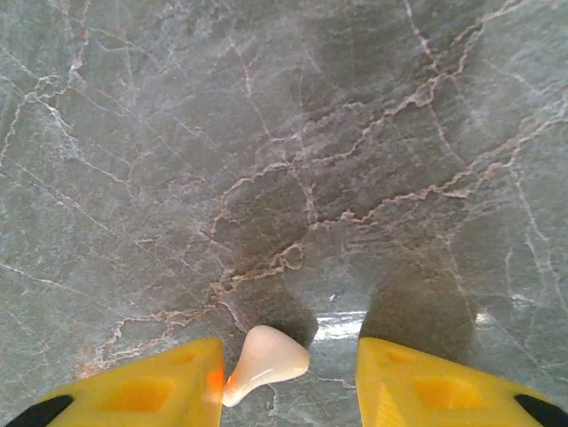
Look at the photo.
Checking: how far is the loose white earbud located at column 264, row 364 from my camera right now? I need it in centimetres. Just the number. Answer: 8.9
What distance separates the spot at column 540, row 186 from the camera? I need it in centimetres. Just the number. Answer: 6.8
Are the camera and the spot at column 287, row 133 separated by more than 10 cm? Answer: no
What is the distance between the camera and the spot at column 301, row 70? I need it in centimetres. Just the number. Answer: 7.1
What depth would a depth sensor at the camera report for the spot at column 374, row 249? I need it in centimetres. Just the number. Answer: 8.1
